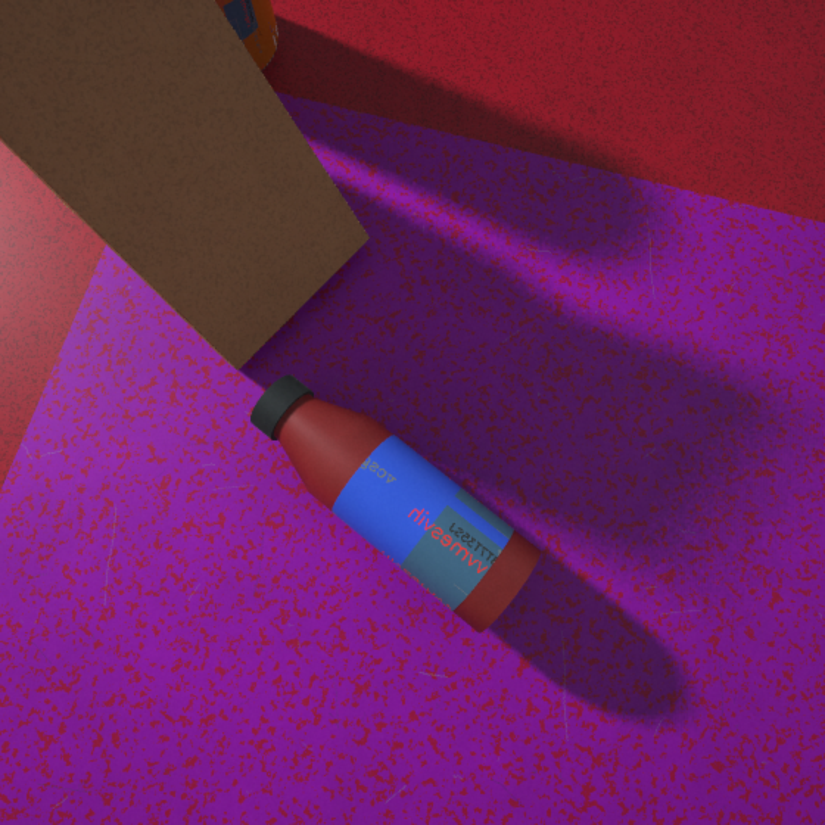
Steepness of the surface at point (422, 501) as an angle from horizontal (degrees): 12 degrees
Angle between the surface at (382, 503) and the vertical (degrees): 73 degrees
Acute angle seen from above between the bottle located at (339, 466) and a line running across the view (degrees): 39 degrees
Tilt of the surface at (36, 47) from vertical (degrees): 38 degrees
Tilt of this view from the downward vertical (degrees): 14 degrees
